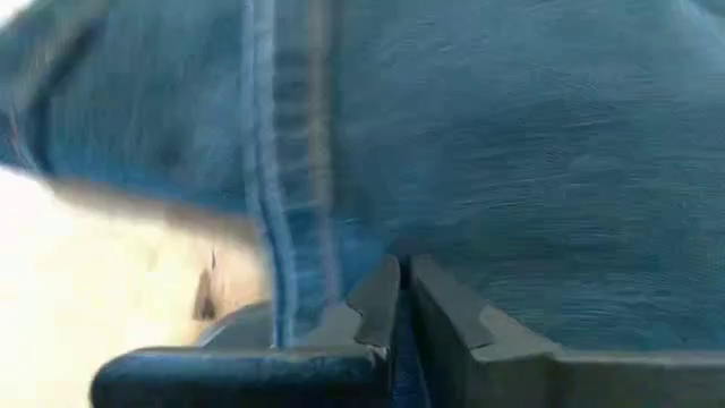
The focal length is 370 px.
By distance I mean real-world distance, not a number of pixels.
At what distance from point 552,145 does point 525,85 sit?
0.071ft

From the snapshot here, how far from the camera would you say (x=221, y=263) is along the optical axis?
5.13 inches

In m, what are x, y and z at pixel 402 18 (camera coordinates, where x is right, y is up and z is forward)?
(0.013, 0.065, 0.125)

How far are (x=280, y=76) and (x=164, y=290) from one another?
8.1 centimetres

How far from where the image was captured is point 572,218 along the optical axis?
0.11 meters

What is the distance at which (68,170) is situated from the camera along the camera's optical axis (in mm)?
121

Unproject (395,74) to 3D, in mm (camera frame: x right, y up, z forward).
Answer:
(10, 44, 121)

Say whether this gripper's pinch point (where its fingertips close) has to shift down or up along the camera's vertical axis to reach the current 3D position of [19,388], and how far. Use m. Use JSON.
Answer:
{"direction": "down", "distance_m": 0.033}

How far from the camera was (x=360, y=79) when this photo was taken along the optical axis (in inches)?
4.76

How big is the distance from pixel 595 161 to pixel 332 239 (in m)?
0.08

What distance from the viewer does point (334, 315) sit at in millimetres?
68

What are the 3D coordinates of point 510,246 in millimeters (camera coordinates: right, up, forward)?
(43, -11, 107)

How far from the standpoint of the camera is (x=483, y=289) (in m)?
0.10

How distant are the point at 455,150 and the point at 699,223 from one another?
0.246 ft

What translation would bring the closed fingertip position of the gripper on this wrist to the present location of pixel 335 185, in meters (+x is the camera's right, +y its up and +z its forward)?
(-0.019, 0.026, 0.003)

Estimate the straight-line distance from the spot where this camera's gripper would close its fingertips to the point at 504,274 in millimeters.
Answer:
30

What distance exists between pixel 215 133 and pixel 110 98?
41mm

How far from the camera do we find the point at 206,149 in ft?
0.39

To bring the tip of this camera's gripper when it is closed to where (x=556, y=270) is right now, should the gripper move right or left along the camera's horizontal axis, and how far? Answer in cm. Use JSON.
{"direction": "right", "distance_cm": 4.6}

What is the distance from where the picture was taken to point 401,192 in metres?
0.11

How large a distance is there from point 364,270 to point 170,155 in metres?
0.07

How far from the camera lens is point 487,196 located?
0.362ft
